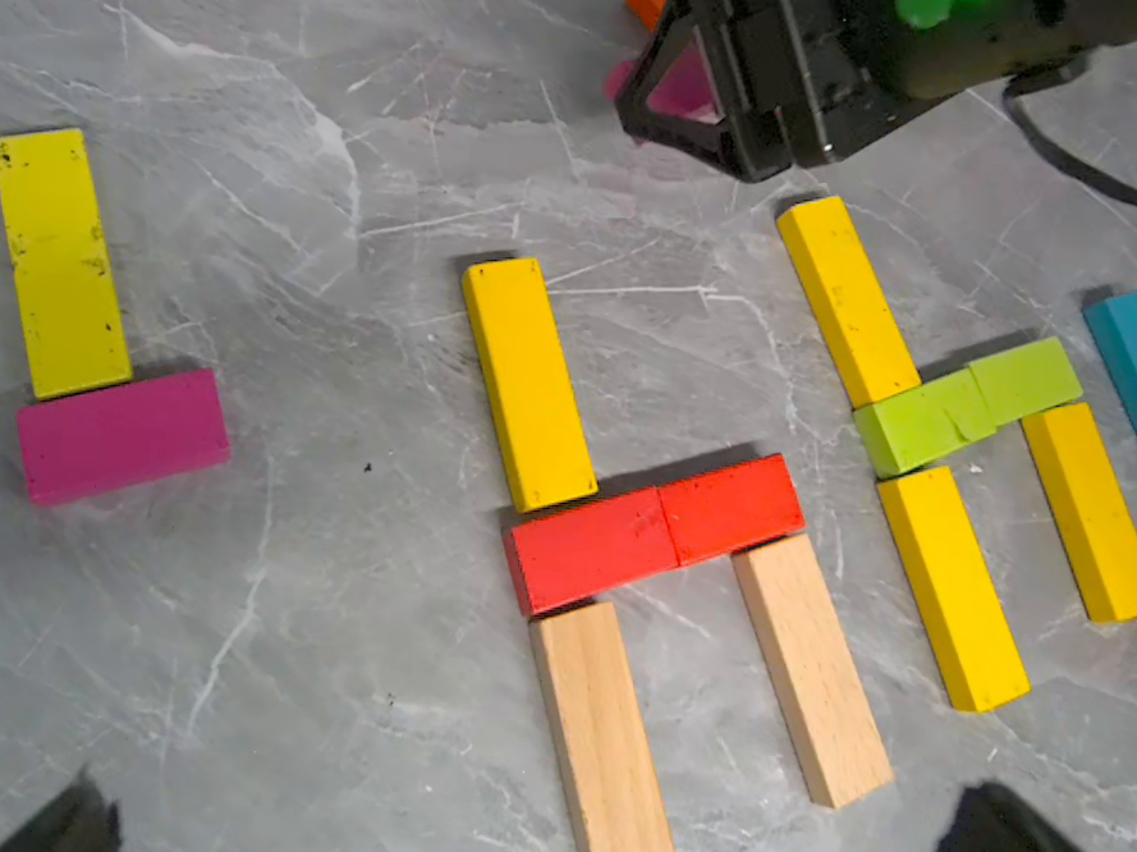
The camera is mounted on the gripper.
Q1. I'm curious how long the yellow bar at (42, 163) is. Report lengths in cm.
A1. 8.8 centimeters

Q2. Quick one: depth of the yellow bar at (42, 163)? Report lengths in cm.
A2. 29.8 centimeters

